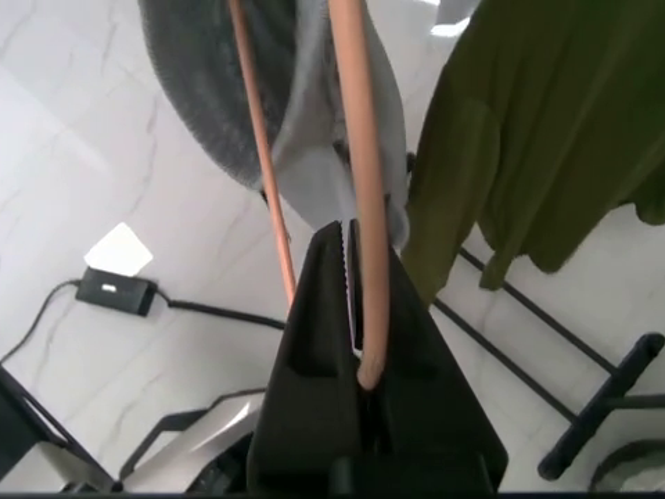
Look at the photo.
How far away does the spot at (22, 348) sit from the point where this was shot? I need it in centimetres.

Around 119.1 cm

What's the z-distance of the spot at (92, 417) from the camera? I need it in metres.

Around 1.108 m

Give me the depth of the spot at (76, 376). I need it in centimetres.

Around 115.0 cm

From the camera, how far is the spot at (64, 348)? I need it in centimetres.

Around 118.2 cm

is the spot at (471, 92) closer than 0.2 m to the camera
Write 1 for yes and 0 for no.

0

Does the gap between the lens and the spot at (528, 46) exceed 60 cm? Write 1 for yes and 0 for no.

0

